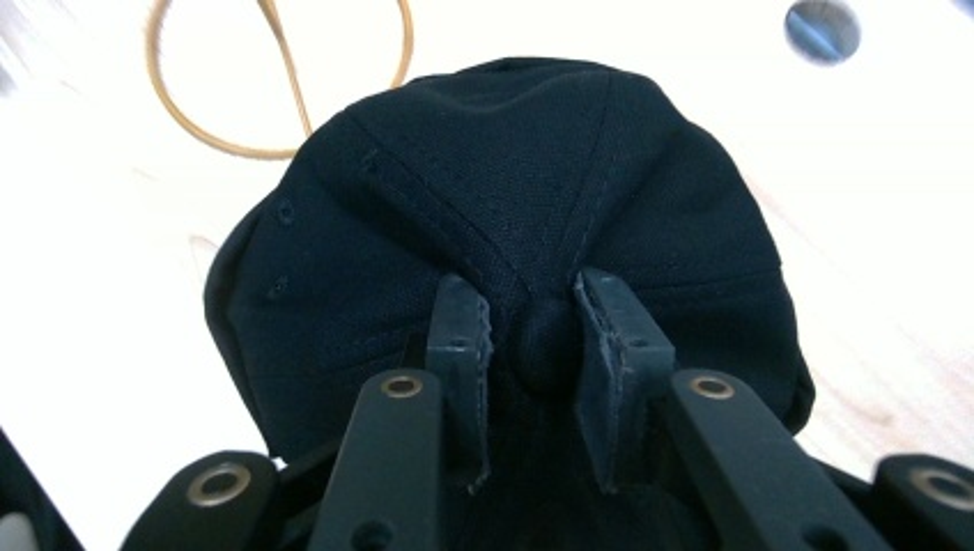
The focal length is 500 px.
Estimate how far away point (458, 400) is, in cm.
7.8
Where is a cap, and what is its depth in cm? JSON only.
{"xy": [518, 193], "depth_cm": 10.7}
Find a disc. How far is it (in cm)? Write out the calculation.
Position in the image: (823, 30)
Edge pixels: (786, 32), (860, 32)
Span in pixels = 860 − 786 = 74 px
True span ≈ 4.8 cm
Distance from the camera = focal length × true span ÷ span in pixels = 500 × 4.8 ÷ 74 = 32.4 cm
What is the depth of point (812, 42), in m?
0.32
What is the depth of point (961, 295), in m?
0.29
